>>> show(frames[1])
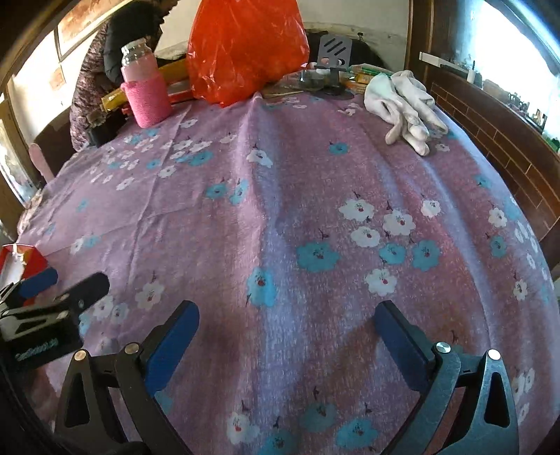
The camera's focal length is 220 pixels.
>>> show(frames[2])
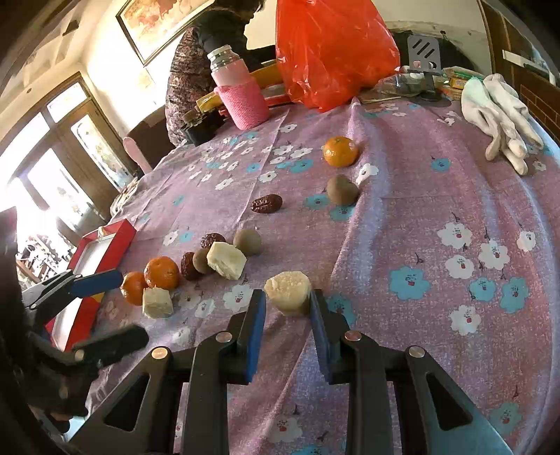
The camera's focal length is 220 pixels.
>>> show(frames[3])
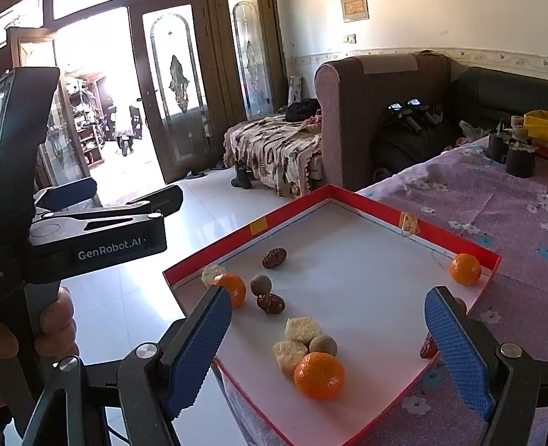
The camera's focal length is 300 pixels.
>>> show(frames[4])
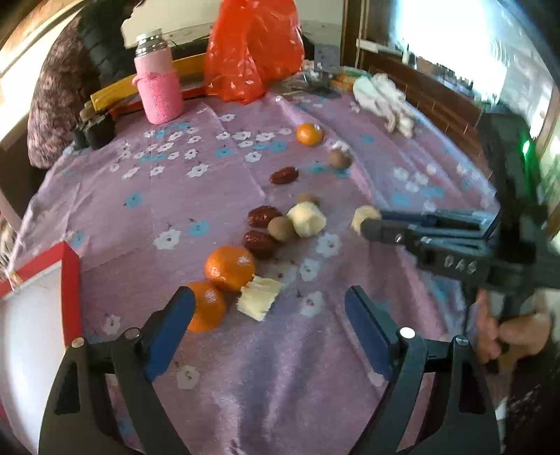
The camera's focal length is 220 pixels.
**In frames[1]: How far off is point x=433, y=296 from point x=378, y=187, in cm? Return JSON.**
{"result_cm": 9.9}

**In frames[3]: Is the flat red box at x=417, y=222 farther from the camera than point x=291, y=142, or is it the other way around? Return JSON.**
{"result": "point x=291, y=142"}

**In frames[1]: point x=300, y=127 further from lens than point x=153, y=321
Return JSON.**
{"result": true}

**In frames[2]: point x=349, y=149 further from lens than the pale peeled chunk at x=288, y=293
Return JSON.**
{"result": true}

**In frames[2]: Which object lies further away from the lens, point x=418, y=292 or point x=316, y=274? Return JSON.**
{"result": "point x=316, y=274"}

